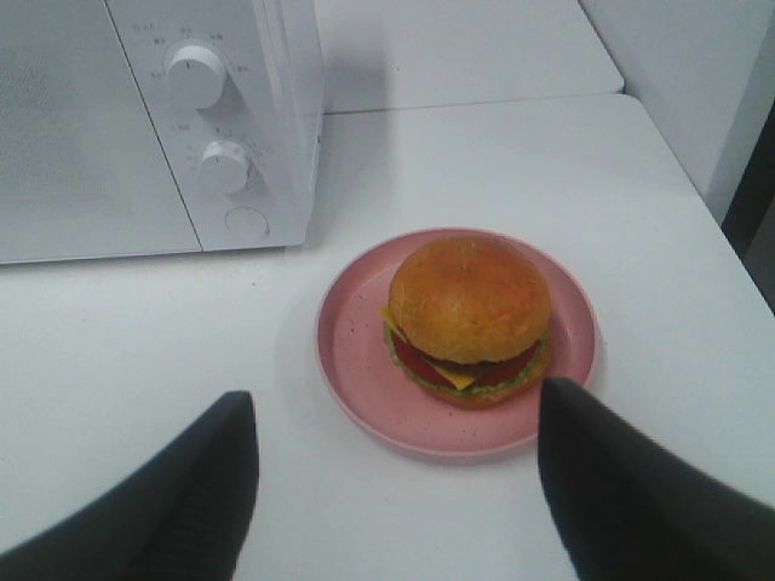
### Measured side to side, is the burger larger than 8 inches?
Nope.

